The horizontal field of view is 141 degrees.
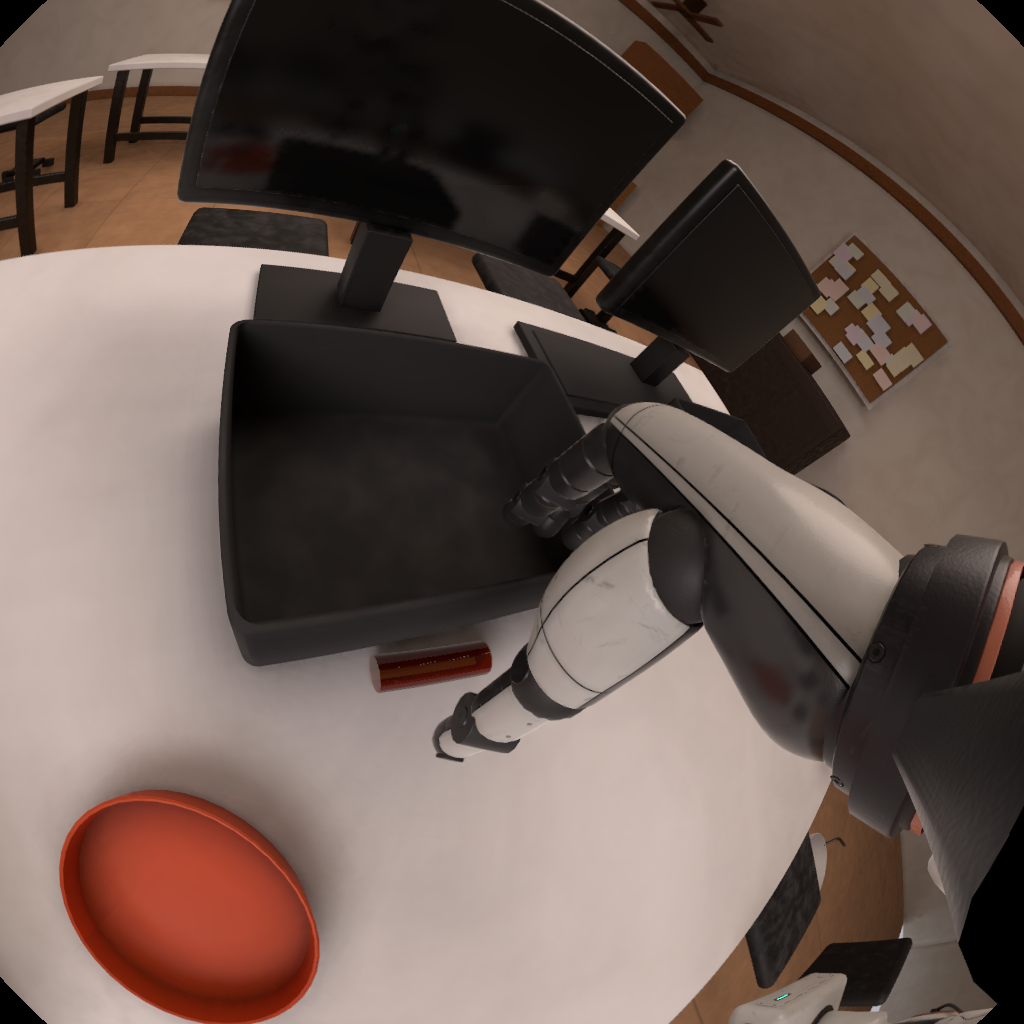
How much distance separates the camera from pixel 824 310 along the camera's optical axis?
3.156m

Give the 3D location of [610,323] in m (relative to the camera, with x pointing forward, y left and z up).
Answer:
(3.018, -0.782, 1.497)

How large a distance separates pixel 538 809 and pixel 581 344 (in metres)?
0.678

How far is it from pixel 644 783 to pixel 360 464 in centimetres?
41.8

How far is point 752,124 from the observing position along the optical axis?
3228 millimetres

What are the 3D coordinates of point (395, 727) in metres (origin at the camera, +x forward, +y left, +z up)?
(0.268, 0.085, -0.157)

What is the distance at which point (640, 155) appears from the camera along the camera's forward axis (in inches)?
13.55

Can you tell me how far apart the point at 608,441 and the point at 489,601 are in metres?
0.144

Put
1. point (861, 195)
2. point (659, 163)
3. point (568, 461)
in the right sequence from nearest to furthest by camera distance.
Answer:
point (568, 461), point (861, 195), point (659, 163)

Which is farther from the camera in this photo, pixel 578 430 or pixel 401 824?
pixel 578 430

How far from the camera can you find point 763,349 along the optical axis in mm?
3266

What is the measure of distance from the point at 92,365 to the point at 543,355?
1.916 feet

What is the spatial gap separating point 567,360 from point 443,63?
0.465 metres

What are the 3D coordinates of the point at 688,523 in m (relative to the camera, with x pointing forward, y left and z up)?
(0.098, -0.044, -0.003)

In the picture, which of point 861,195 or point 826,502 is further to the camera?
point 861,195

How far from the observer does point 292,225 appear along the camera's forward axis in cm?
88.0

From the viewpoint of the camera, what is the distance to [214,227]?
72.1 cm

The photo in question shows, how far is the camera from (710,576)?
87 millimetres

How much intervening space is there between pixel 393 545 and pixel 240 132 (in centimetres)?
40.5

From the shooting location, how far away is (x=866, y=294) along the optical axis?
270.9cm

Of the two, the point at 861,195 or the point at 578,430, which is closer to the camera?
the point at 578,430

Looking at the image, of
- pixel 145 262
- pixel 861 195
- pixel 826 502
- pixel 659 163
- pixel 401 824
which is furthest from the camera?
pixel 659 163

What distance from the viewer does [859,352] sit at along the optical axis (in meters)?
2.918
